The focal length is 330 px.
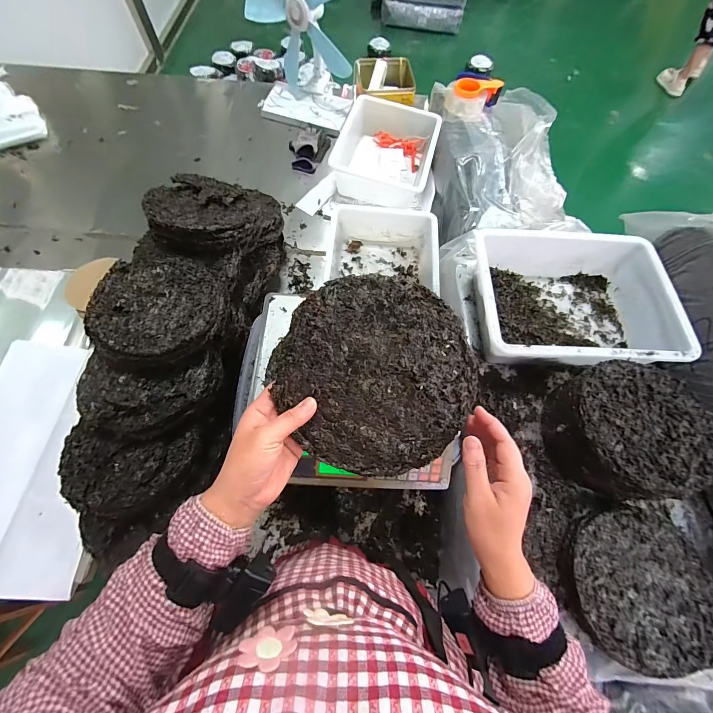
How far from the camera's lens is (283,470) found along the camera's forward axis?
13.36 inches

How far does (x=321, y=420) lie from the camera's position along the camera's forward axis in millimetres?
345

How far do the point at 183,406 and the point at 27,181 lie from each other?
4.019 feet

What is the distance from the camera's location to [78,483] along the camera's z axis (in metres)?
0.511

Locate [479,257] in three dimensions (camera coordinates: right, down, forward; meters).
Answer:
(0.237, -0.191, 0.634)

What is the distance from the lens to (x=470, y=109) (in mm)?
1031

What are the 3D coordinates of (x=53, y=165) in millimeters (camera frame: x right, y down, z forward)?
(-1066, -670, 1159)

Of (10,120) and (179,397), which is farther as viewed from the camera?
(10,120)

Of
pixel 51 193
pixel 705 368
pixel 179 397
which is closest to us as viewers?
pixel 179 397

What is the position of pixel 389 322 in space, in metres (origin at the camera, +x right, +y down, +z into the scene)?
(0.033, -0.035, 0.337)

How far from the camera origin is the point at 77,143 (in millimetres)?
1203

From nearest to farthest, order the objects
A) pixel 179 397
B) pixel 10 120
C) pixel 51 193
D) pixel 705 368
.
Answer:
1. pixel 179 397
2. pixel 705 368
3. pixel 10 120
4. pixel 51 193

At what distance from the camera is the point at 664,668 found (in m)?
0.442

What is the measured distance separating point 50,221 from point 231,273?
1124mm

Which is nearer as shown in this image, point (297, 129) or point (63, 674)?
point (63, 674)

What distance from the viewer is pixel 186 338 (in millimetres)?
509

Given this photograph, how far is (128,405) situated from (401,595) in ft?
1.552

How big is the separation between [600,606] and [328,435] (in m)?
0.477

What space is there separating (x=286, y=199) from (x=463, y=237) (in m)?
0.557

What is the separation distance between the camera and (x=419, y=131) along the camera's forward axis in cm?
109.7

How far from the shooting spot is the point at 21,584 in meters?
0.595

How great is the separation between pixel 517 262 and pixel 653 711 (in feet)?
2.504

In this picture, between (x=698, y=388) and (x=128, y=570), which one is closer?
(x=128, y=570)
